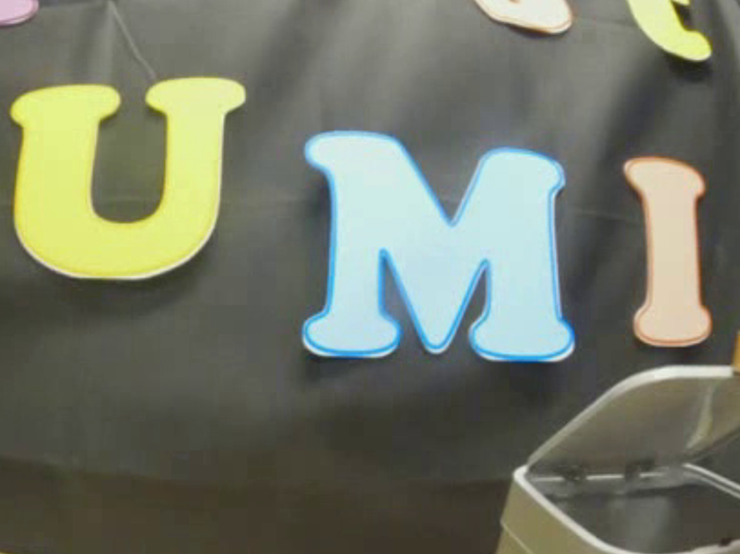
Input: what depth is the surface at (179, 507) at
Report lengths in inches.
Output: ~25.6 in
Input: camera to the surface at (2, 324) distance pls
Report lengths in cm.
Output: ~63.2 cm
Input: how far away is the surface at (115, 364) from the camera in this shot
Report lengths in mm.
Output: ~655 mm
